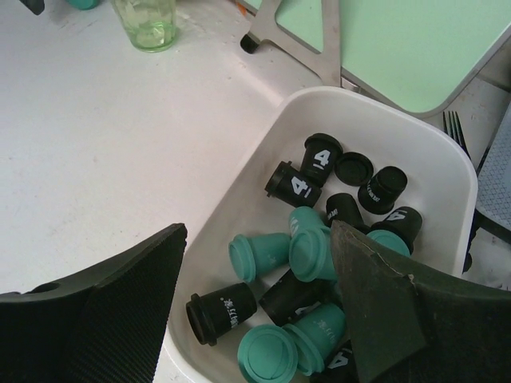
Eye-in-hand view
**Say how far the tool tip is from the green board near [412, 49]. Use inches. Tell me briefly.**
My estimate: 8.8in.

